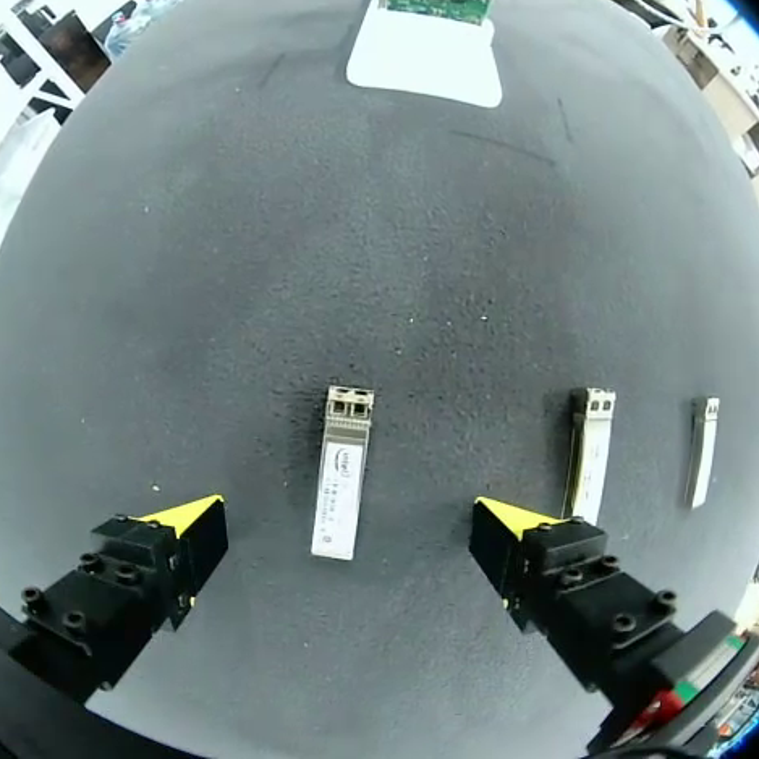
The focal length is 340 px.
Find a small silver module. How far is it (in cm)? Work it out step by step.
Pixel: (348, 407)
Edges: (321, 470), (361, 475)
Apparent size = √((361 - 321)² + (475 - 470)²) = 40 px
Physical size ≈ 1.3 cm
Depth = focal length · physical size / apparent size = 340 · 1.3 / 40 = 11.1 cm
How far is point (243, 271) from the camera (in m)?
0.118
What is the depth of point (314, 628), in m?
0.104
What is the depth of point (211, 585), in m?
0.108
